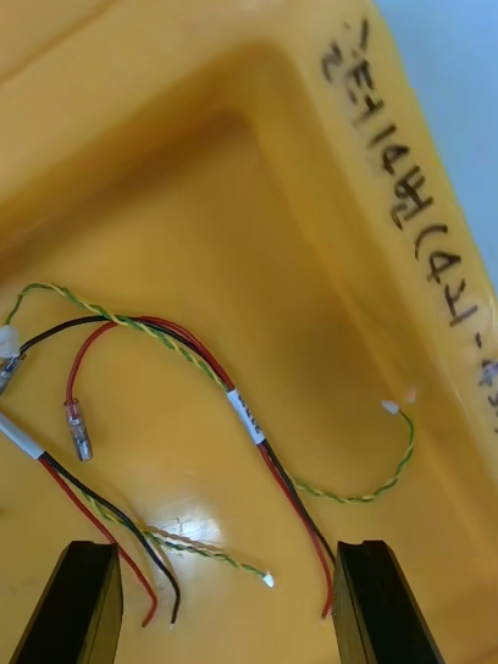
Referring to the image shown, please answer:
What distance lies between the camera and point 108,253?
151 millimetres

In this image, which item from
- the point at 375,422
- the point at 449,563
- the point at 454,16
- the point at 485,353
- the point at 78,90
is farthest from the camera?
the point at 449,563

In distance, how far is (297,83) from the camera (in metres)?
0.082

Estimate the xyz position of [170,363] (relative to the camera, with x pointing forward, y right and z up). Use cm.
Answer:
(16.6, -2.7, -1.1)

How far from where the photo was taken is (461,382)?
4.12 inches

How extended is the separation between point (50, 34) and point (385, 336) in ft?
0.430

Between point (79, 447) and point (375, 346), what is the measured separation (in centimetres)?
11.0

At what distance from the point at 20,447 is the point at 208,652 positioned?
5.15 inches

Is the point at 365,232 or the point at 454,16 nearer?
the point at 365,232

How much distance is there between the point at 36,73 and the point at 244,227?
85 mm

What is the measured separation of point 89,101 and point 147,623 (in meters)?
0.211

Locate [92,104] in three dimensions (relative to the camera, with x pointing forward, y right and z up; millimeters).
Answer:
(77, -26, 38)

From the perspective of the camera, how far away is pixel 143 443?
17.7 cm

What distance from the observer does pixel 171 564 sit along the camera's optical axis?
19.8 centimetres

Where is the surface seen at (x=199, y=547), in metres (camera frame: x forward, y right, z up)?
(0.196, -0.020, -0.088)

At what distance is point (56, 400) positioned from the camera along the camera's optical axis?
167 mm

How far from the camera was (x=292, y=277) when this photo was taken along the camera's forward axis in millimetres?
160

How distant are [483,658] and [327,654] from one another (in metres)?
0.077

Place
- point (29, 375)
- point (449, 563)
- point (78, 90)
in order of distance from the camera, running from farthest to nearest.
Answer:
1. point (449, 563)
2. point (29, 375)
3. point (78, 90)

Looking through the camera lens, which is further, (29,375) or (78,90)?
(29,375)

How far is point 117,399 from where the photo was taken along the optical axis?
0.169m

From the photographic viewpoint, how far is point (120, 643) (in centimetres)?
21.1

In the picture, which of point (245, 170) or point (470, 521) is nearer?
point (245, 170)
